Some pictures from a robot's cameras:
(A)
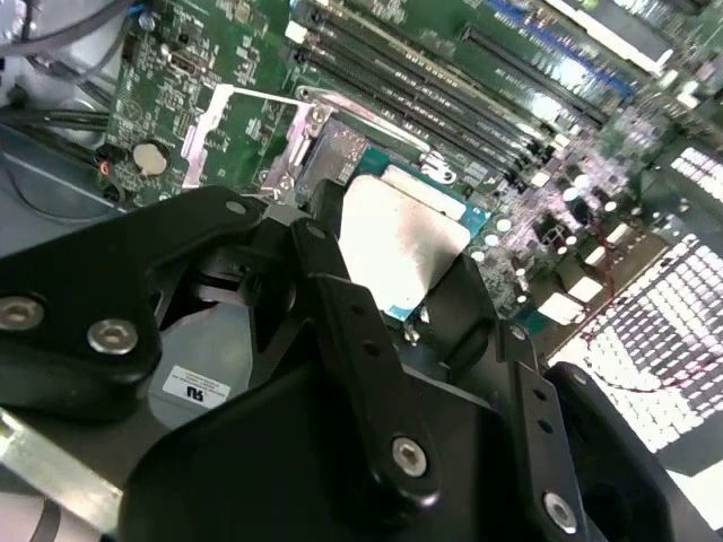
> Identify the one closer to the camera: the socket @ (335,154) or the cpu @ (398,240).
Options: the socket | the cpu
the cpu
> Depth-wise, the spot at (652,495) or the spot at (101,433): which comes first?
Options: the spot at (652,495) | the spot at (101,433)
the spot at (101,433)
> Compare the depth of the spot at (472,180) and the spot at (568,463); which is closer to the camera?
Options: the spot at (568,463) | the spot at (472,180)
the spot at (568,463)
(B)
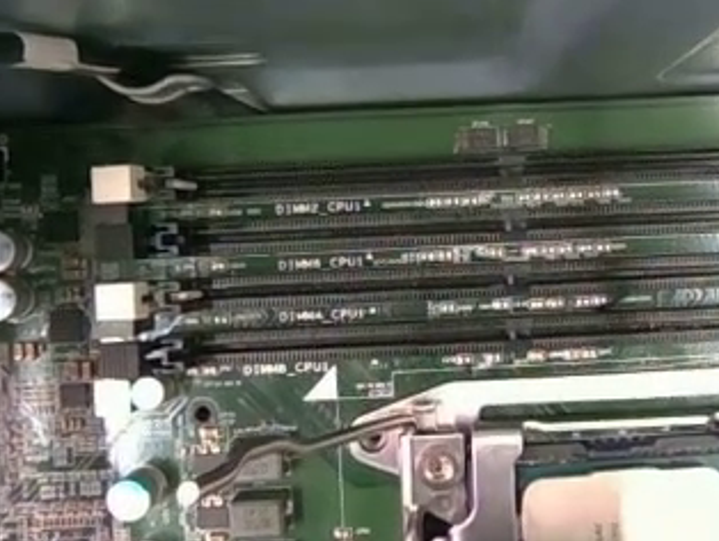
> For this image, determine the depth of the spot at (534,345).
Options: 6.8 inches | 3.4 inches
6.8 inches
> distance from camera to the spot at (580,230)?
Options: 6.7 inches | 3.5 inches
6.7 inches
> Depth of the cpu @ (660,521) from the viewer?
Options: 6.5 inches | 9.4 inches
6.5 inches
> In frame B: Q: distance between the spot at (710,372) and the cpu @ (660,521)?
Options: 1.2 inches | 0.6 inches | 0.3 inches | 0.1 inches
1.2 inches
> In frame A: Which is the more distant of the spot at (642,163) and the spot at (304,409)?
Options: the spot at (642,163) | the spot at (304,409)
the spot at (642,163)
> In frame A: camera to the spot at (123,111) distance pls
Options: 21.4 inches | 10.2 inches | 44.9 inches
10.2 inches
